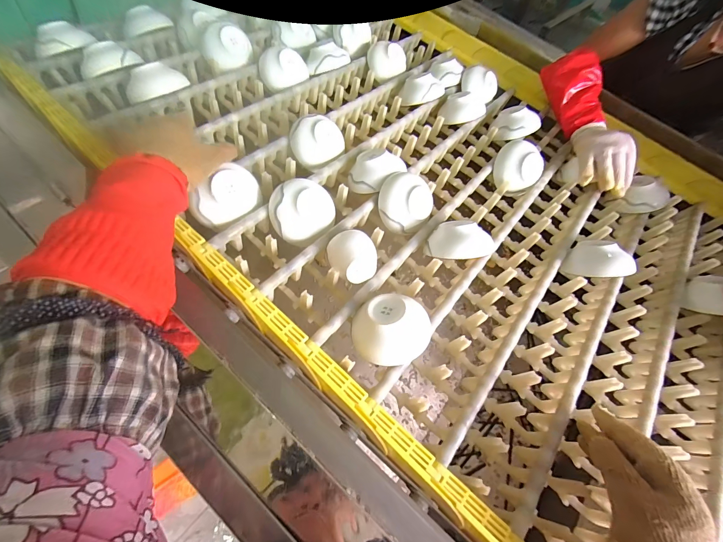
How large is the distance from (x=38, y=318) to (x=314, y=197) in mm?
380

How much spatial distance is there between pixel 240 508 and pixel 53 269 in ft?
0.936

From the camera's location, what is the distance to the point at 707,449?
0.443 meters

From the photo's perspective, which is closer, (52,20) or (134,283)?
(134,283)

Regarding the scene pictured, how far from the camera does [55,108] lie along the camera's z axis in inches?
19.30

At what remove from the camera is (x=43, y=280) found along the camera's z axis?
21.4 cm

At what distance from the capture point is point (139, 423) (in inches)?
7.45

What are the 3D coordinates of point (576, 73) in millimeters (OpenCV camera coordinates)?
(473, -435, 692)

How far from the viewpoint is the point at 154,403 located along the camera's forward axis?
20.0 cm

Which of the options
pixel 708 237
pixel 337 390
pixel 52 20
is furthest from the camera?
pixel 708 237

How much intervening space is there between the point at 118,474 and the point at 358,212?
1.410 feet

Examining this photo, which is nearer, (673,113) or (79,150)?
(79,150)

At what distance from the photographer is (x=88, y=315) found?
20.7 cm

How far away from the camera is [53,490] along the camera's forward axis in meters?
0.138

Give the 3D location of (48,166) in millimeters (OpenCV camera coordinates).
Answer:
(-390, -130, 392)

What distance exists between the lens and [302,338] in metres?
0.402

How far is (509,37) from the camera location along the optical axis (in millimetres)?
866

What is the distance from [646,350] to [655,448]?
26.0 cm

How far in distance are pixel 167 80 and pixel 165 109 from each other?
6.3 centimetres

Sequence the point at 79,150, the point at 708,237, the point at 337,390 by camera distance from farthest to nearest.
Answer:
the point at 708,237 → the point at 79,150 → the point at 337,390

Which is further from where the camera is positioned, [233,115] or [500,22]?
[500,22]

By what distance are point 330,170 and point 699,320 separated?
713 mm

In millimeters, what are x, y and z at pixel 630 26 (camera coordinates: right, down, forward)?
(560, -510, 656)
